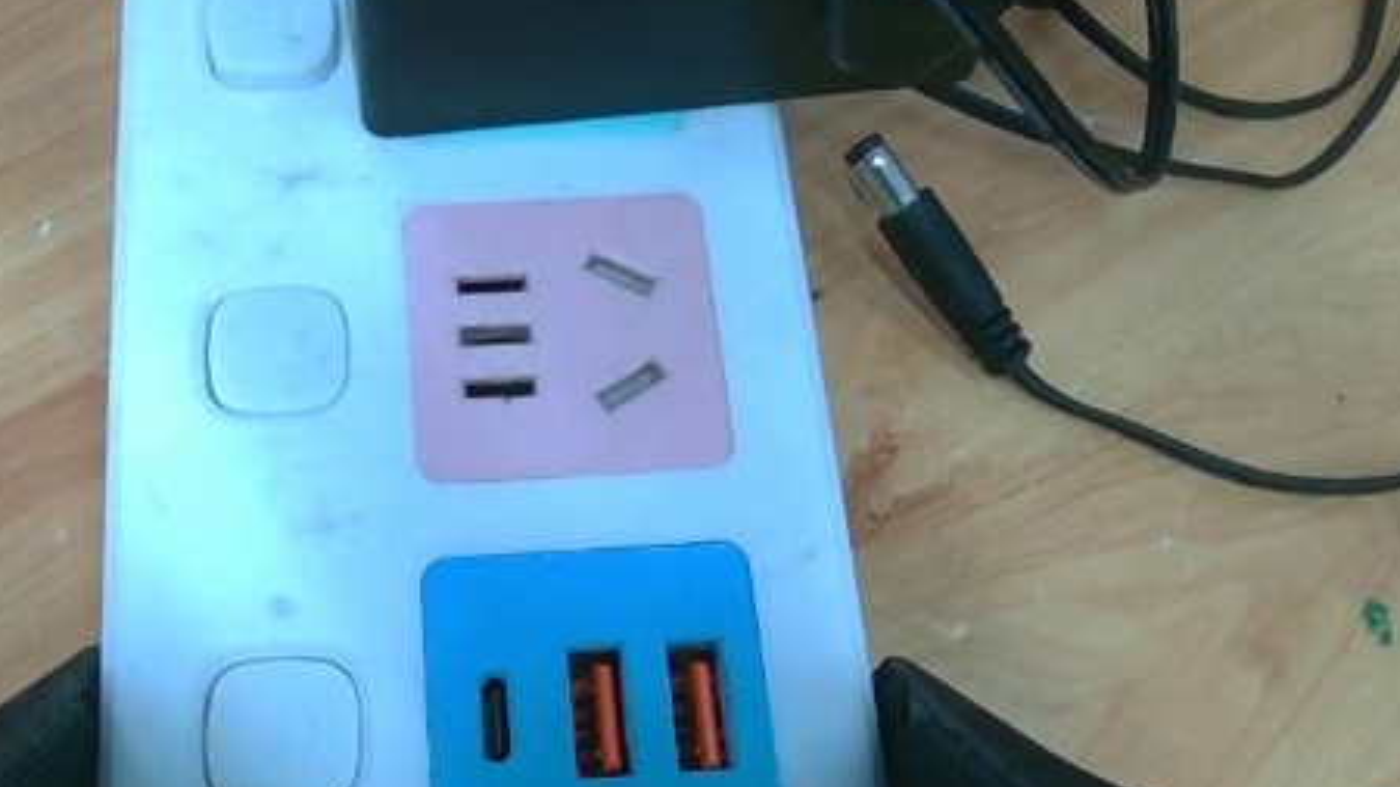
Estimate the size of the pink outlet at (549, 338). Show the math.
Real span ≈ 3.3 cm
Edge pixels: (413, 346), (718, 330)
Span in pixels = √((718 − 413)² + (346 − 330)²) = 305 px
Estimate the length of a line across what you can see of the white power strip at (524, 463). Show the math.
Real span ≈ 7.6 cm
Edge pixels: (110, 454), (835, 471)
Span in pixels = √((835 − 110)² + (471 − 454)²) = 725 px
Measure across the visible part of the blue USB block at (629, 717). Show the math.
Real span ≈ 3.3 cm
Edge pixels: (430, 729), (768, 710)
Span in pixels = √((768 − 430)² + (729 − 710)²) = 339 px
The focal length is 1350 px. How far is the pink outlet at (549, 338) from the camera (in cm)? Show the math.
Depth = focal length × real span ÷ span in pixels = 1350 × 3.3 ÷ 305 = 14.6 cm
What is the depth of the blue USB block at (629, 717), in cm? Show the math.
Depth = focal length × real span ÷ span in pixels = 1350 × 3.3 ÷ 339 = 13.1 cm
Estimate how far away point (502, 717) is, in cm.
13.2
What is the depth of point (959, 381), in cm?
17.9
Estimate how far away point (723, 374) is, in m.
0.144
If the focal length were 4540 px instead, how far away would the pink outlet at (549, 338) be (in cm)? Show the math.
Depth = focal length × real span ÷ span in pixels = 4540 × 3.3 ÷ 305 = 49.1 cm
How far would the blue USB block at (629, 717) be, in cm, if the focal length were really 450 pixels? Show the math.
Depth = focal length × real span ÷ span in pixels = 450 × 3.3 ÷ 339 = 4.4 cm
